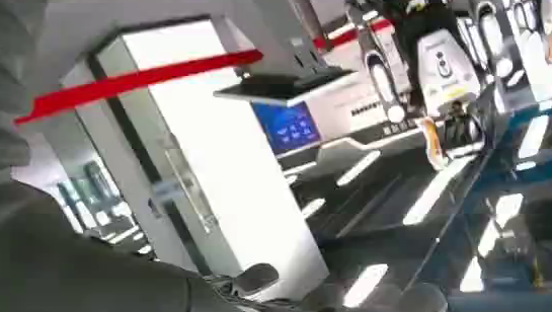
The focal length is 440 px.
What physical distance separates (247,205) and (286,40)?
7.218 ft

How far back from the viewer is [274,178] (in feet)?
12.629

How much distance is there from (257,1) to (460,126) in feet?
4.017

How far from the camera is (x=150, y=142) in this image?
349.5cm

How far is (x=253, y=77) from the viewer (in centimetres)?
156.2

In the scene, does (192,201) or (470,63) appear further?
(192,201)

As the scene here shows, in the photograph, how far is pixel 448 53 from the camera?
2.004 m

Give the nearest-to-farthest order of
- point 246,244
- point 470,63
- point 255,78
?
point 255,78, point 470,63, point 246,244

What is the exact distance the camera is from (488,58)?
207.0 centimetres

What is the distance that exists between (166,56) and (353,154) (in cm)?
364.6

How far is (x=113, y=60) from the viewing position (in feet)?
11.944

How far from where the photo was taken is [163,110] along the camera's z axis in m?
3.241

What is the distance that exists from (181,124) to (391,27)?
1707mm

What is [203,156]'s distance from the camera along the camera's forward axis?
3354mm

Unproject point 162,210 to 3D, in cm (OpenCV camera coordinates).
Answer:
(-92.9, 45.6, 375.1)

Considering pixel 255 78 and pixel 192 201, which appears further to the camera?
pixel 192 201

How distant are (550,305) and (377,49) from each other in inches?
62.97

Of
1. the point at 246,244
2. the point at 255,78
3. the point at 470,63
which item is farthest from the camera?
the point at 246,244

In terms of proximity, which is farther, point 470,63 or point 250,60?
point 470,63

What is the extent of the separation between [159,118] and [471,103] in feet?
7.084

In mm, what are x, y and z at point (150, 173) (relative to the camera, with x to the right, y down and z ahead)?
(-998, 149, 3668)

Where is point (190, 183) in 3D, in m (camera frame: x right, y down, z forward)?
(-0.624, 0.213, 3.370)

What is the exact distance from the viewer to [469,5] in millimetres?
2052
